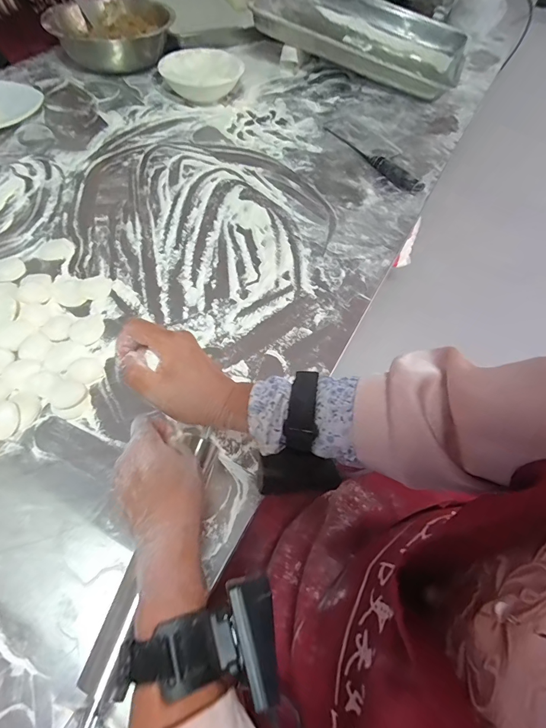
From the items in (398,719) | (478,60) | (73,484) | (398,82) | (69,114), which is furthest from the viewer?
(478,60)

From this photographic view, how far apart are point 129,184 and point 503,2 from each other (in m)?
1.41

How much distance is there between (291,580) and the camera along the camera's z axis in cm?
42.9

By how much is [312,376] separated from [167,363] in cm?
12.3

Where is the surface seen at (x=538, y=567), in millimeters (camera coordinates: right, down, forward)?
(128, 99, 193)

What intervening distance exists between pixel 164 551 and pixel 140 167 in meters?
0.66

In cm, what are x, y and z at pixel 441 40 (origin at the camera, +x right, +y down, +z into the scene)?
(46.8, -90.3, 106.6)

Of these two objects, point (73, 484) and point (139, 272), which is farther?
point (139, 272)

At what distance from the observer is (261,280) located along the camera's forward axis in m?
0.54

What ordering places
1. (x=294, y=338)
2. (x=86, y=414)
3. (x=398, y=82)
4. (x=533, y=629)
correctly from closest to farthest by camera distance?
1. (x=533, y=629)
2. (x=86, y=414)
3. (x=294, y=338)
4. (x=398, y=82)

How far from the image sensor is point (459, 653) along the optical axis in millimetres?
192

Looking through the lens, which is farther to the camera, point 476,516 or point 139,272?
point 139,272

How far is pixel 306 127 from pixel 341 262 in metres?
0.40

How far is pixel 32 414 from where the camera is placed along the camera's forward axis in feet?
1.35

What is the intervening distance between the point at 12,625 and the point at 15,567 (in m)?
0.04

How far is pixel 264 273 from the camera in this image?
0.55 metres

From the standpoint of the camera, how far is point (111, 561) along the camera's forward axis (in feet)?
1.14

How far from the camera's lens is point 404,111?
0.86 metres

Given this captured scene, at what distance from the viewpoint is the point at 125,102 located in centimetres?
80.2

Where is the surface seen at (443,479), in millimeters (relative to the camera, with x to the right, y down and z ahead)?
(123, 84, 285)

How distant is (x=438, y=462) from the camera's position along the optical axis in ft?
0.92

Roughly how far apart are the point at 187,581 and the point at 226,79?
2.948 feet

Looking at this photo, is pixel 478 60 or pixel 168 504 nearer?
pixel 168 504
